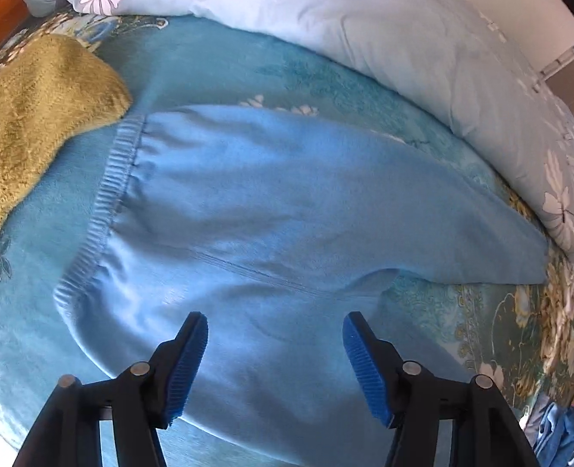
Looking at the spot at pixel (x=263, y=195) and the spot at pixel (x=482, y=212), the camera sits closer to the spot at pixel (x=263, y=195).
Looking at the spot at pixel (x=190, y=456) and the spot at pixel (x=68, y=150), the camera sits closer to the spot at pixel (x=190, y=456).
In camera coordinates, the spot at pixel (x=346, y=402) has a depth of 204 millimeters.
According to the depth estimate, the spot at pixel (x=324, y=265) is 239 millimeters from the camera.
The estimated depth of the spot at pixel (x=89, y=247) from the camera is 195 millimeters.
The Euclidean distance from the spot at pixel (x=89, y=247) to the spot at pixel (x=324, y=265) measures 220 millimeters.
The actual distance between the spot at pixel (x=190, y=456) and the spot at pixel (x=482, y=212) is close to 460 millimeters.
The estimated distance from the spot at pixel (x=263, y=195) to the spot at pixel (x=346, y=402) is 208 millimeters.
